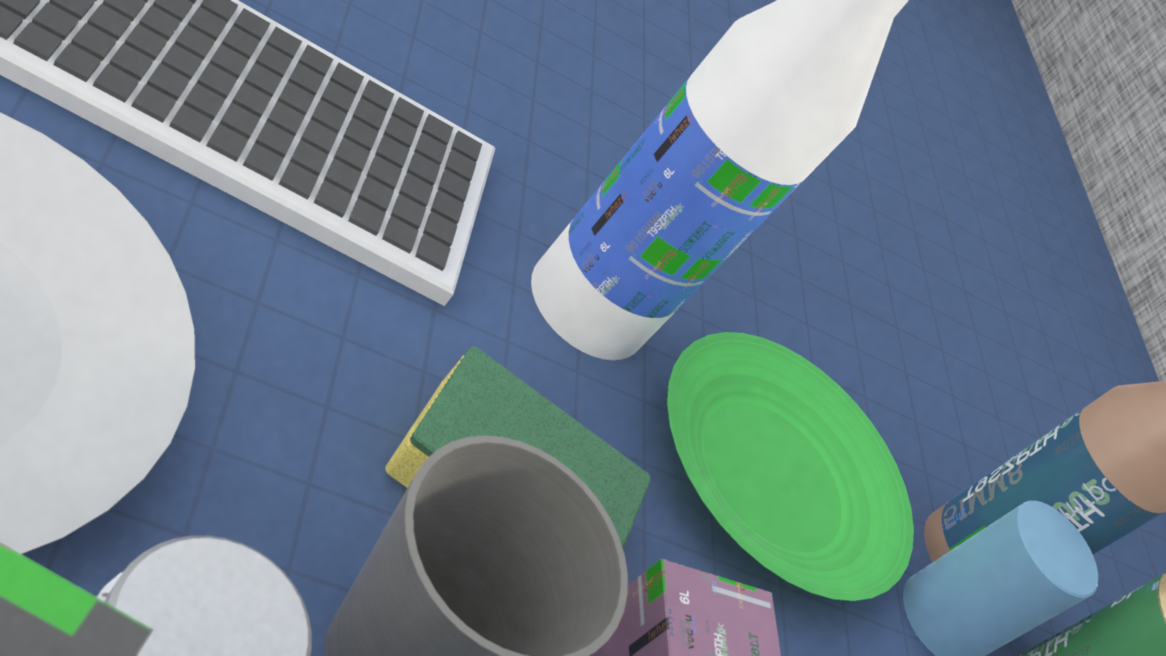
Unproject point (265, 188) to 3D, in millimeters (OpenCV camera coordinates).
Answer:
(-154, -68, 599)

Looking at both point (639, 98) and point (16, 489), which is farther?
point (639, 98)

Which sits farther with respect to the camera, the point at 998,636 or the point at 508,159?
the point at 508,159

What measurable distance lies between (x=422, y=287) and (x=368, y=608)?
223mm

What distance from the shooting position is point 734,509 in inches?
25.96

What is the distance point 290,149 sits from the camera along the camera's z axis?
2.051 feet

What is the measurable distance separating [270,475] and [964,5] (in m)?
1.112

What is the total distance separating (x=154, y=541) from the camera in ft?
1.554

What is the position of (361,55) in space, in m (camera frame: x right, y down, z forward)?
(-0.131, -0.161, 0.727)

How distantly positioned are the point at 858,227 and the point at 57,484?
2.106ft

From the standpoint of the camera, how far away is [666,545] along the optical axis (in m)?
0.622

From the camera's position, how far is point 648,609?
0.509 metres

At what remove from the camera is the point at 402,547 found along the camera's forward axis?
414 millimetres

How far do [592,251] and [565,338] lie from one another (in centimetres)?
5.6

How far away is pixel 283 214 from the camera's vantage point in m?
0.606

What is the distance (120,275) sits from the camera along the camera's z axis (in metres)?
0.521

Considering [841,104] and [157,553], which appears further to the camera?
[841,104]

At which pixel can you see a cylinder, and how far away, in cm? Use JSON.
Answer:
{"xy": [1000, 583], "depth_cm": 64.5}
